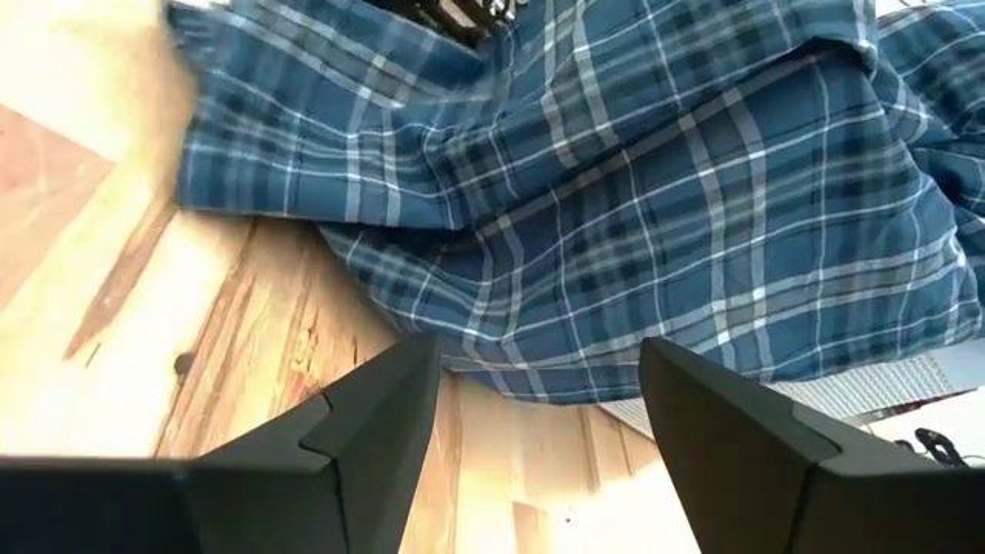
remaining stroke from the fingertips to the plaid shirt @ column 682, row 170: 9 cm
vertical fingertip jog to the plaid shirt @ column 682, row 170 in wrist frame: up: 3 cm
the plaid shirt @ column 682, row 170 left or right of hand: right
